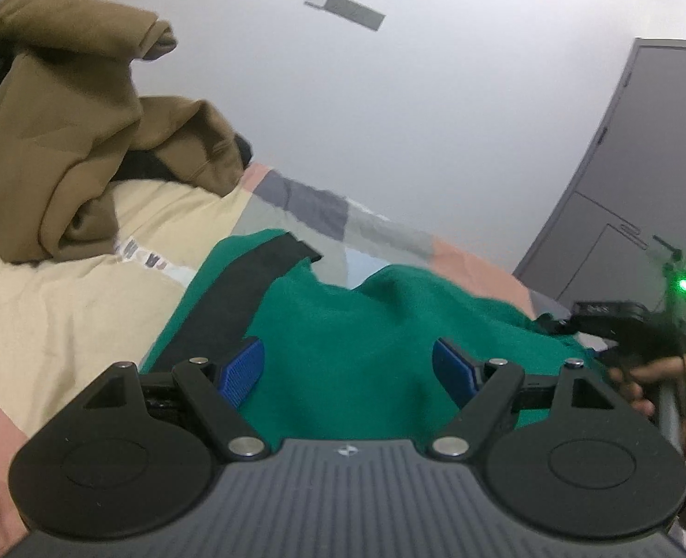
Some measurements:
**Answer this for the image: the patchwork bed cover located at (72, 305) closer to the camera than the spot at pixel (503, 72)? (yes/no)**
Yes.

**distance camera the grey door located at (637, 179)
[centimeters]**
108.9 cm.

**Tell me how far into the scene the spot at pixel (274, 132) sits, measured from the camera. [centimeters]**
145.0 cm.

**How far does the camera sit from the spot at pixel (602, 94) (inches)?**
50.1 in.

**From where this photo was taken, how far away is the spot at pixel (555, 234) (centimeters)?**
158.1 cm.

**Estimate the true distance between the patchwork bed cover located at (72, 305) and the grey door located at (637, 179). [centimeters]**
184.4 cm.

